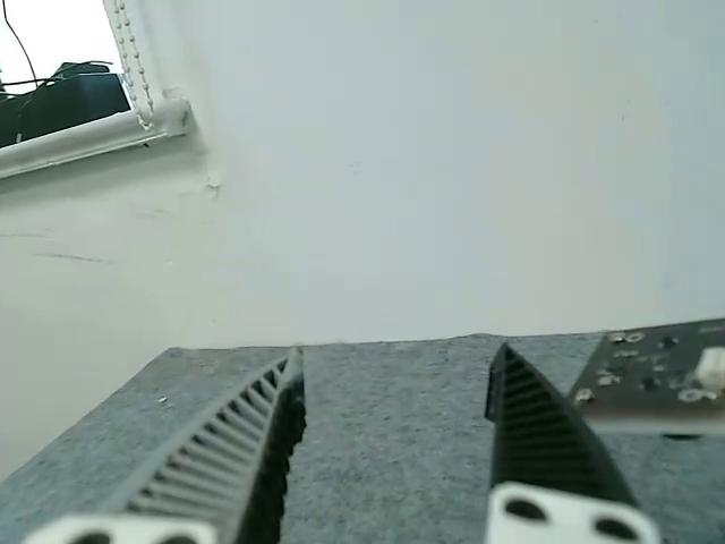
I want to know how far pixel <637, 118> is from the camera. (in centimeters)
36.2 centimeters
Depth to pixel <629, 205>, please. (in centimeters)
38.5 centimeters
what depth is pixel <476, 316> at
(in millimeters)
463 millimeters
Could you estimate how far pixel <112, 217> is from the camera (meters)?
0.552 meters
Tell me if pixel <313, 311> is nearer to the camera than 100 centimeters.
yep
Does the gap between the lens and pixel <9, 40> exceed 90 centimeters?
nope
